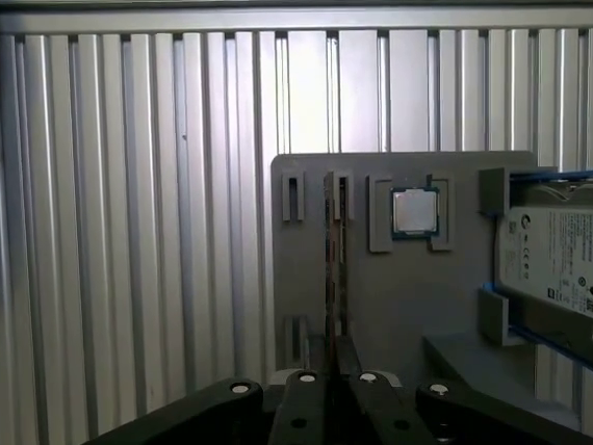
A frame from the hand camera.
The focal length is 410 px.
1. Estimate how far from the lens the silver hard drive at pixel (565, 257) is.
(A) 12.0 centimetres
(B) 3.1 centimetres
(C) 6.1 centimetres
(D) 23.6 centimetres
D
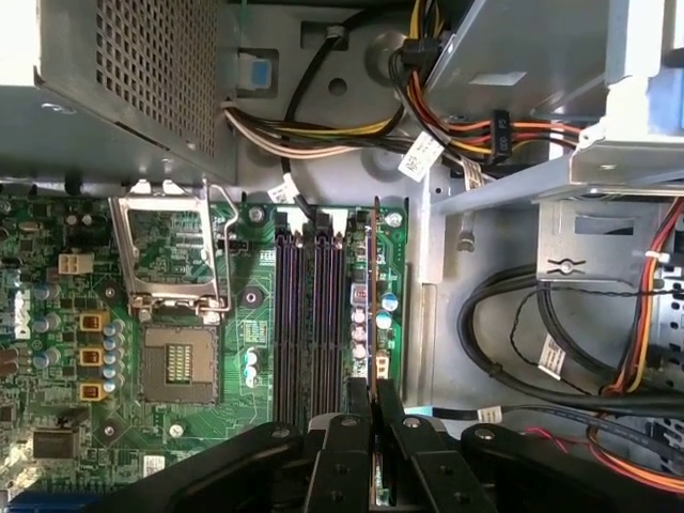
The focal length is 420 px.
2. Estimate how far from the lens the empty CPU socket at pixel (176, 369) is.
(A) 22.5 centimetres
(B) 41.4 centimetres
A
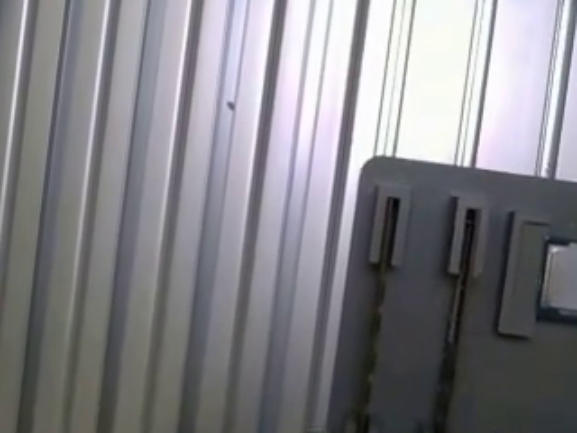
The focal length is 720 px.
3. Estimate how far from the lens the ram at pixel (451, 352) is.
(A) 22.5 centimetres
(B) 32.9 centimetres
B
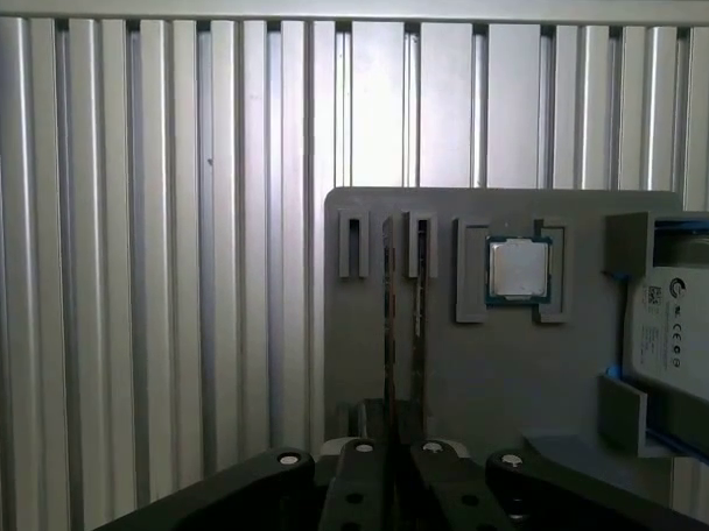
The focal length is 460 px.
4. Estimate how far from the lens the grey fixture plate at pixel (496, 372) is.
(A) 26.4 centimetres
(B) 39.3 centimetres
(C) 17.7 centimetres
A
